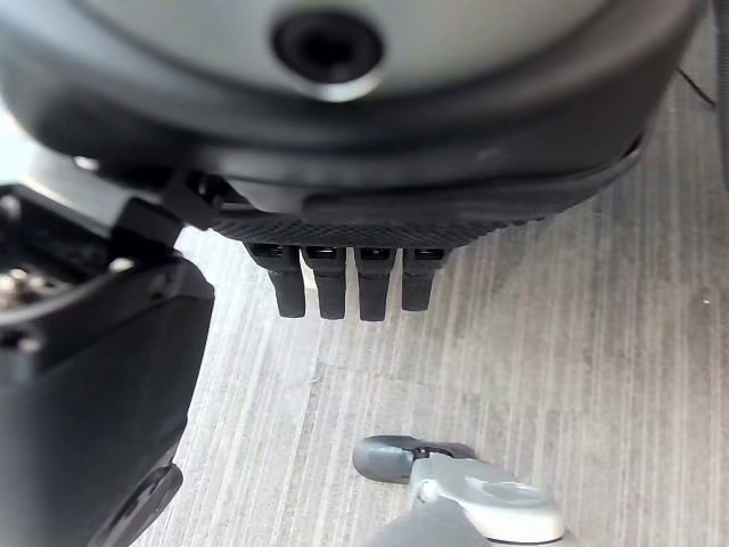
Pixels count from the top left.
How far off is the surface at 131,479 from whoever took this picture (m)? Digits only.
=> 0.074
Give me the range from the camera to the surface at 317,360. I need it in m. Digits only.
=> 0.595
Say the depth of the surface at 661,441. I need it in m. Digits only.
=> 0.510
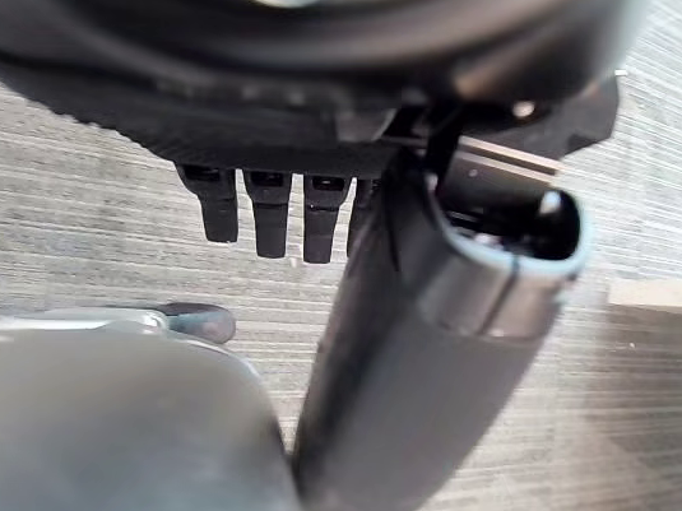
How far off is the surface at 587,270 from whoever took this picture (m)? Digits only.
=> 0.851
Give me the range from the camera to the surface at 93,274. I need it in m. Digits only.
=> 0.548
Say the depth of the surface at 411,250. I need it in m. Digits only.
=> 0.061
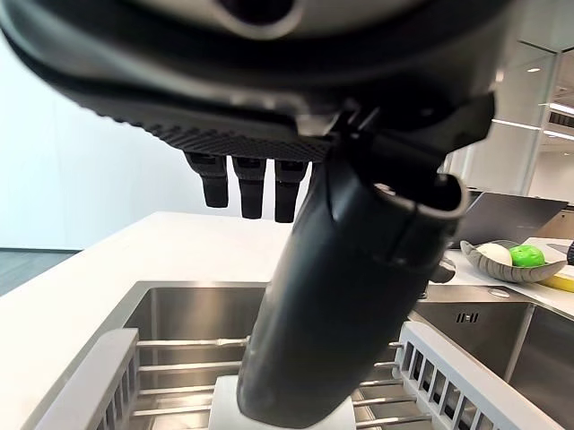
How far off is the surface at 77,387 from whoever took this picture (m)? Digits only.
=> 0.114
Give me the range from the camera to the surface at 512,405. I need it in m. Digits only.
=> 0.114
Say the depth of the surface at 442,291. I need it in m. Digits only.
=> 0.524
